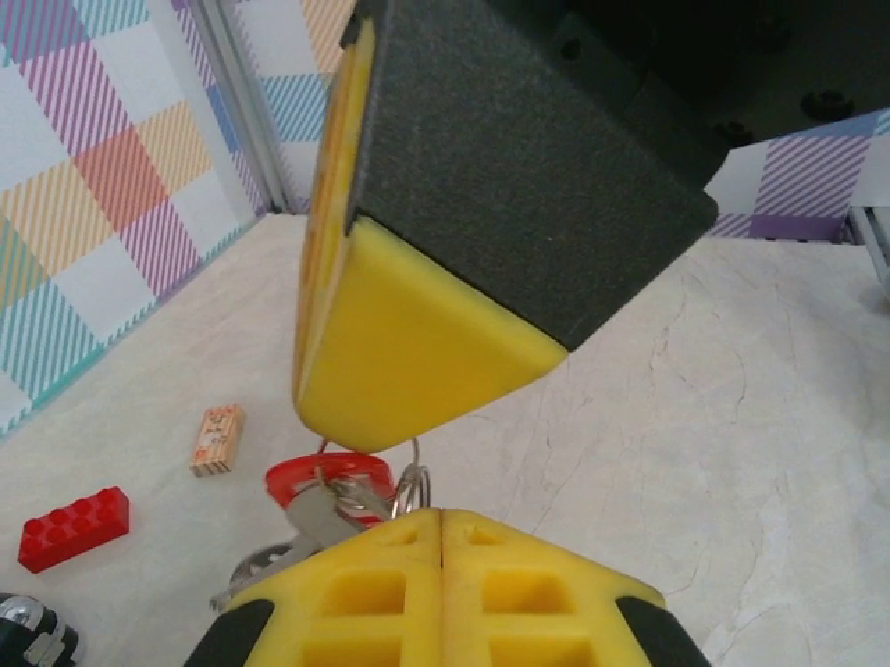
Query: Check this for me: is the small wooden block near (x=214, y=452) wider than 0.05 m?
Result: No
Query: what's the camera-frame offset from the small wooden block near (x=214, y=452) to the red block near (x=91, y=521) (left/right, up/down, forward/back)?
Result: Left by 0.071 m, then down by 0.041 m, then back by 0.039 m
